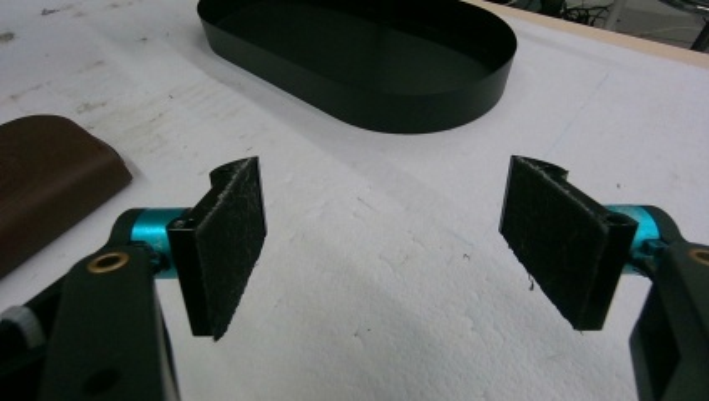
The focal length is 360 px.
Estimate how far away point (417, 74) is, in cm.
28.3
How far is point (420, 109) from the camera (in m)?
0.220
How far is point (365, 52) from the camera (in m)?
0.312
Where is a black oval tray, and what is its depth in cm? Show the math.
Location: (397, 62)
Edges: (243, 66), (509, 66)
Span in pixels = 509 − 243 = 266 px
Real span ≈ 20.1 cm
Depth = focal length × real span / span in pixels = 360 × 20.1 / 266 = 27.2 cm
